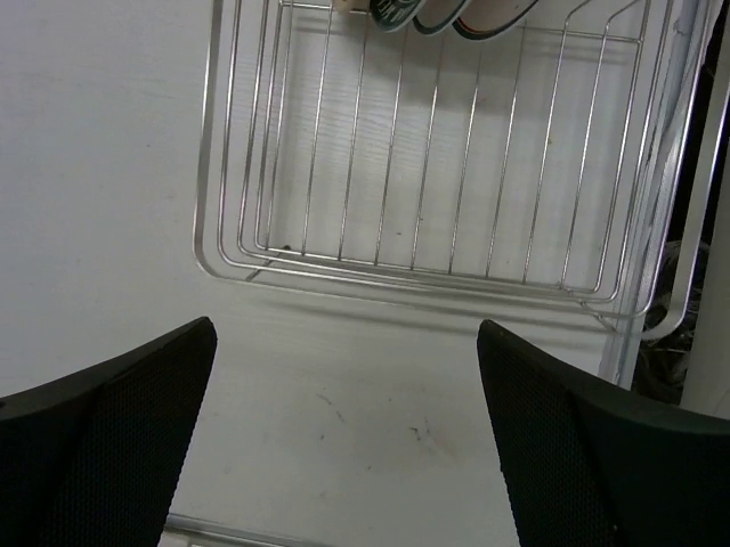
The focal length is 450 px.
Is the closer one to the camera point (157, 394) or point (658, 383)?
point (157, 394)

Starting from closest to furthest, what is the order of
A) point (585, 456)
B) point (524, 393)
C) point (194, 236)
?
point (585, 456) < point (524, 393) < point (194, 236)

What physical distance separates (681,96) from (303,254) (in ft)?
1.113

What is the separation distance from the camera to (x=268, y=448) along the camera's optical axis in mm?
413

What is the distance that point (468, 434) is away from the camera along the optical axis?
0.398m

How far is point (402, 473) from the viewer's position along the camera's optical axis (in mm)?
406

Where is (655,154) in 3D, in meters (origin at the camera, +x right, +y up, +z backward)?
(0.240, 0.104, -0.365)

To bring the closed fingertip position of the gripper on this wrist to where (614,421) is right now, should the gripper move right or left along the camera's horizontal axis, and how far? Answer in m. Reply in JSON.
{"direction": "right", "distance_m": 0.045}

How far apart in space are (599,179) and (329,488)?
0.362 metres

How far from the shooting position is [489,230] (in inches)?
14.93

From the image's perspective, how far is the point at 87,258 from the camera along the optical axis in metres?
0.408

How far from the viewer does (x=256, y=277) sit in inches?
15.69

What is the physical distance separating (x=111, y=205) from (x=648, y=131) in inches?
18.45

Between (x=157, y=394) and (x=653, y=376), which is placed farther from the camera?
(x=653, y=376)

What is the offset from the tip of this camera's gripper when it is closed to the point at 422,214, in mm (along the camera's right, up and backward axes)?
(55, 73, -233)

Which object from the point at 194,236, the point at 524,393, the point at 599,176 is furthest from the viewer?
the point at 194,236

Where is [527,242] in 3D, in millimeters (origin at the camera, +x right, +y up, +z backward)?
(137, 32, -378)

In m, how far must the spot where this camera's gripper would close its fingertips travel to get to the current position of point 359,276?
0.243

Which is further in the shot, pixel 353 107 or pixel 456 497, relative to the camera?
pixel 456 497

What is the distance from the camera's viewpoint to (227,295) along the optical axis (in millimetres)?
402

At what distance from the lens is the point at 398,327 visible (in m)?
0.393

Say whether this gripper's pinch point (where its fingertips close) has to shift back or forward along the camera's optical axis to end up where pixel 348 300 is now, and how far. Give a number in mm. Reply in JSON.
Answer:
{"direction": "forward", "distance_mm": 245}

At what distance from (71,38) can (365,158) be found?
0.926 feet

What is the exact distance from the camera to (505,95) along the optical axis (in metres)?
0.367

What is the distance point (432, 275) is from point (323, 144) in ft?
0.481

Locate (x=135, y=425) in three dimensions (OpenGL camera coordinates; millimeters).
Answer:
(-51, -32, -97)

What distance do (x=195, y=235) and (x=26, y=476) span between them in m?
0.354
